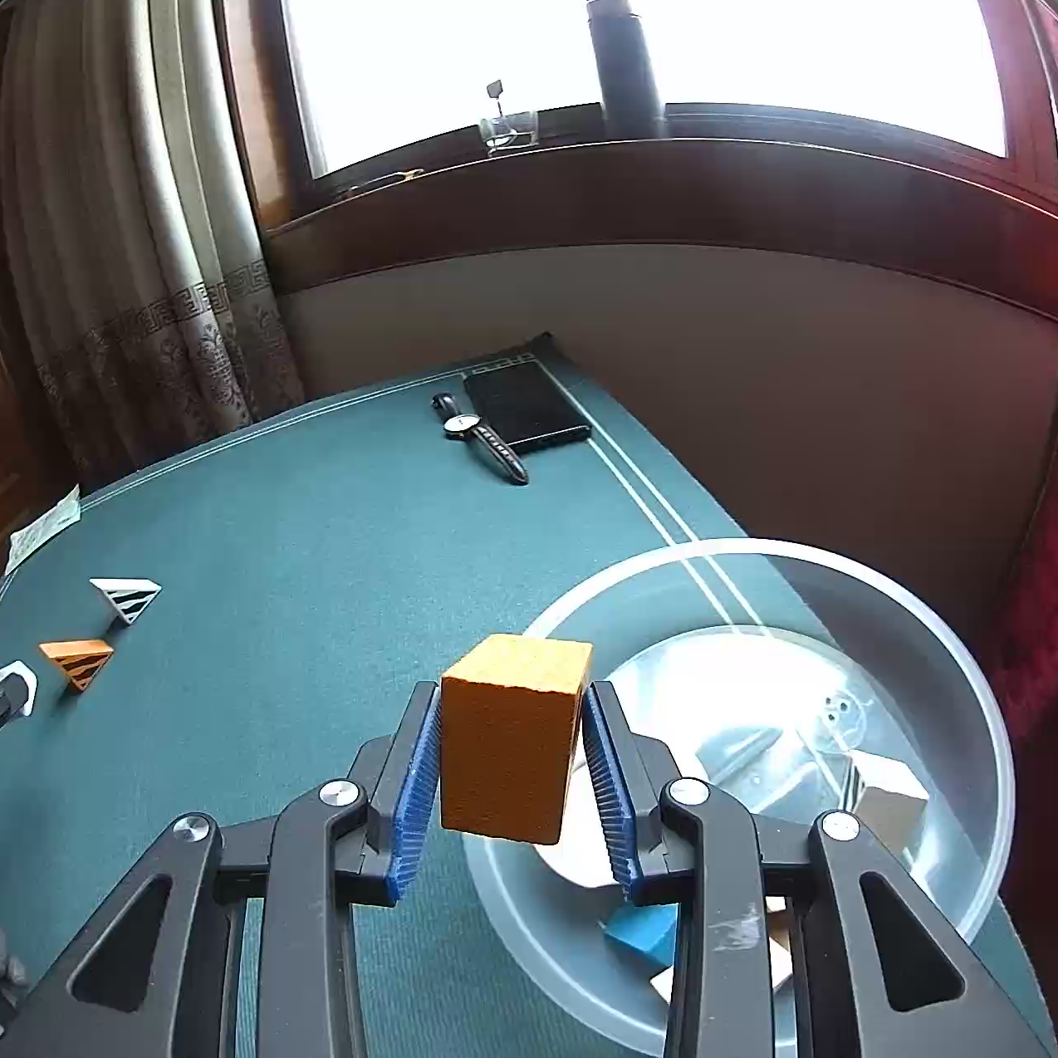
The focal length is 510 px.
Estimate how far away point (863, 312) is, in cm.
37.4
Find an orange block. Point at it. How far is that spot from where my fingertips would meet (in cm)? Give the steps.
Where the fingertips would meet: at (523, 703), depth ≈ 12.9 cm
Orange block: at (513, 692), depth ≈ 10.6 cm
Ahead = object depth − fingertip depth = 10.6 − 12.9 = -2.3 cm
Right of the fingertips ≈ -0.2 cm
Down from the fingertips ≈ -0.9 cm
Straight-line distance = √(ahead² + right² + down²) = √((-2.3)² + (-0.2)² + (-0.9)²) = 2.5 cm
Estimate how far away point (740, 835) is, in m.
0.066
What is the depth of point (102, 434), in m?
0.742
